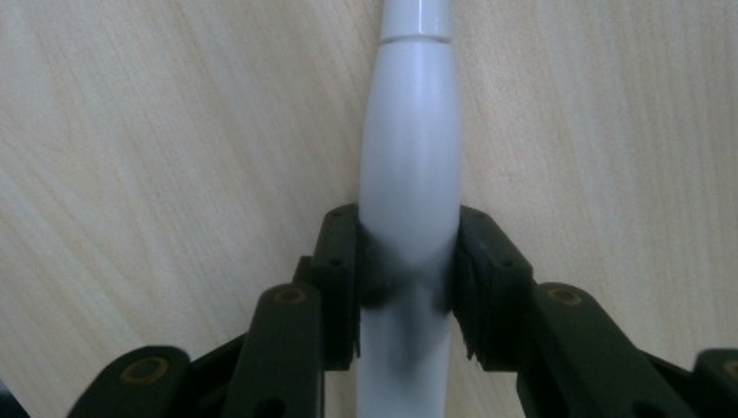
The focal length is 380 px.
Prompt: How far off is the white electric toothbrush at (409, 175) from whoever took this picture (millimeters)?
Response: About 75 mm.

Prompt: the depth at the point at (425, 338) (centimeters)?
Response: I'd say 8.4 cm.

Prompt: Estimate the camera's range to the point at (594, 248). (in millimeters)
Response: 113 mm from the camera.

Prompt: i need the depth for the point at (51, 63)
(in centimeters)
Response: That's 9.7 cm.

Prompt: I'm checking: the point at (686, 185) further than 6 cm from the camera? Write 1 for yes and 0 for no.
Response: 1

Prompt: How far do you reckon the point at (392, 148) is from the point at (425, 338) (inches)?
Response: I get 1.7 in.

